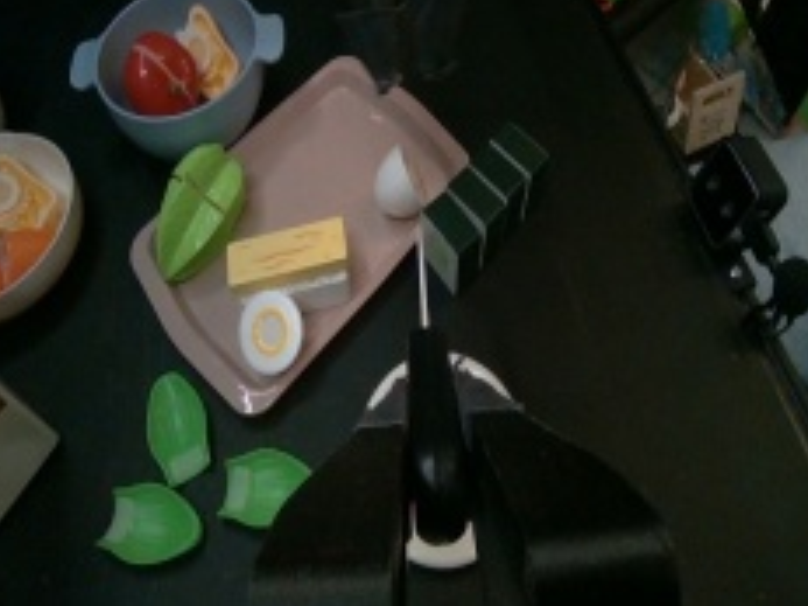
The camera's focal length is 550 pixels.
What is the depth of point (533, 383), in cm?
33.9
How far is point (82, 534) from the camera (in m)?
0.30
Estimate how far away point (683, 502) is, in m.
0.31
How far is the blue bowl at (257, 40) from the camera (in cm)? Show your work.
Physical size ≈ 12.0 cm
Opposite edges: (130, 7), (250, 120)
Size in the image = √((250 - 130)² + (120 - 7)²) = 165 px
Depth = focal length × physical size / size in the image = 550 × 12.0 / 165 = 40.0 cm
